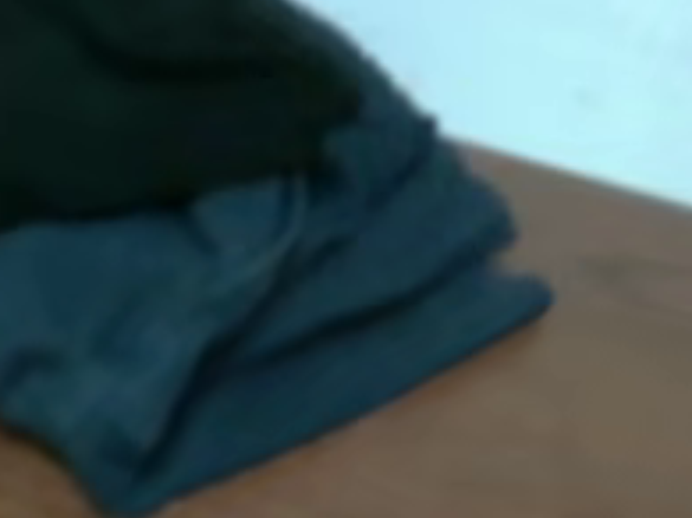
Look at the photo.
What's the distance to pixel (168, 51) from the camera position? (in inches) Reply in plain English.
In this image, the depth of pixel (168, 51) is roughly 16.1in.
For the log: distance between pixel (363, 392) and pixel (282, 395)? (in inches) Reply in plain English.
The actual distance between pixel (363, 392) and pixel (282, 395) is close to 1.3in.
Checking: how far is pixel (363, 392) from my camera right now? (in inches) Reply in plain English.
Pixel (363, 392) has a depth from the camera of 16.0in.
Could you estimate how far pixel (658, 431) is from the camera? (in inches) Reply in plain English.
Pixel (658, 431) is at a depth of 16.8in.
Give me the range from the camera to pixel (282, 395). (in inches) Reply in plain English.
Pixel (282, 395) sits 15.2in from the camera.
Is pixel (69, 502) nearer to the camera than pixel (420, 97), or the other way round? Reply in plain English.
Depth-wise, of pixel (420, 97) and pixel (69, 502), the nearer is pixel (69, 502).
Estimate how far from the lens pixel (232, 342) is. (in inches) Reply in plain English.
The z-distance from the camera to pixel (232, 342) is 14.3in.
